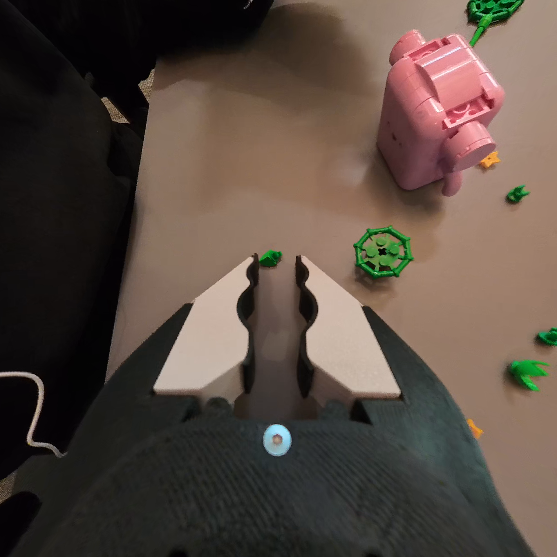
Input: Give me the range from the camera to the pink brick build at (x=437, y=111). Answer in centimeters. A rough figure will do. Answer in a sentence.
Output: The distance between the lens and the pink brick build at (x=437, y=111) is 10 cm.
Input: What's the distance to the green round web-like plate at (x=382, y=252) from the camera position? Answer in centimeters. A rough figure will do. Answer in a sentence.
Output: In this image, the depth of the green round web-like plate at (x=382, y=252) is roughly 13 cm.
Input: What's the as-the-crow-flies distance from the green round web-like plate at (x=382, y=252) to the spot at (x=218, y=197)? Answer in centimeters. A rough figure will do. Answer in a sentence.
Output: The 3D distance between the green round web-like plate at (x=382, y=252) and the spot at (x=218, y=197) comes to 13 cm.
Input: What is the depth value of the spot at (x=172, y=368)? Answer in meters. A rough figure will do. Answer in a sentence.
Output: The distance between the lens and the spot at (x=172, y=368) is 0.07 m.
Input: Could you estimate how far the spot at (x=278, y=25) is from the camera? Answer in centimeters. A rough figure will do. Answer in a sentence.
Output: Along the camera's viewing axis, the spot at (x=278, y=25) is 20 cm out.
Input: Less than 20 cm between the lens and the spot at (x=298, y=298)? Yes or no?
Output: yes
